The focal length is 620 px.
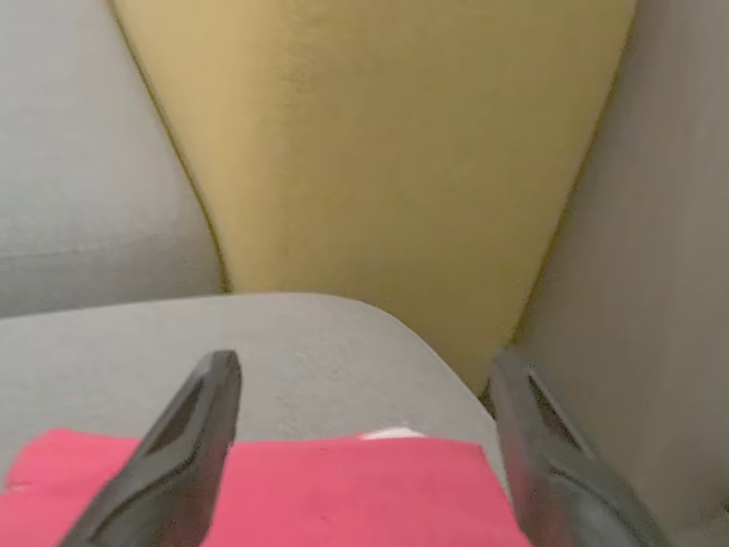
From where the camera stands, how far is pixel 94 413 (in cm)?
29.3

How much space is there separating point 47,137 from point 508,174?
1.353 ft

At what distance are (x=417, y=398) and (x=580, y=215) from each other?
319 mm

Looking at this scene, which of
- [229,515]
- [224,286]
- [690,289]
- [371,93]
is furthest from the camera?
[224,286]

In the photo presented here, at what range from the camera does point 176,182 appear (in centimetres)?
58.6

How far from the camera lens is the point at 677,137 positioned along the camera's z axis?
0.502 meters

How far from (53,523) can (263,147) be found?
0.336 meters

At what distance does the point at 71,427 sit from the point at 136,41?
802 mm

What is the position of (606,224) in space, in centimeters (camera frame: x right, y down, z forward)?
(21.9, -4.4, 57.0)

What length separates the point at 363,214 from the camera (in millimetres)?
490

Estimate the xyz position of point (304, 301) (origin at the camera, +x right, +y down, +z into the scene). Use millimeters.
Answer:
(-42, 20, 433)

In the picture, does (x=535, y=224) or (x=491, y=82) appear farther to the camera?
(x=535, y=224)

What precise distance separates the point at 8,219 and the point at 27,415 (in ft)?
0.798

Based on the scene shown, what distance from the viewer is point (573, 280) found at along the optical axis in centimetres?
61.6

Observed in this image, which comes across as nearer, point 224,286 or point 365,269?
point 365,269

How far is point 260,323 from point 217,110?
0.228m

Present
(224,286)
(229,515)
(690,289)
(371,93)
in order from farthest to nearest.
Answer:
1. (224,286)
2. (690,289)
3. (371,93)
4. (229,515)

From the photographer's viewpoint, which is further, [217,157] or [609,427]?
[609,427]

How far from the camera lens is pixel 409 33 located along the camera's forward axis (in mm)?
423

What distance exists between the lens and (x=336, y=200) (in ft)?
1.569

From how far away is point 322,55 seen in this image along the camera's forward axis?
0.419 metres

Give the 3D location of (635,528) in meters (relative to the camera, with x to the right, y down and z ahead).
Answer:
(0.031, 0.029, 0.069)

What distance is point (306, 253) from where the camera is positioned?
1.647ft
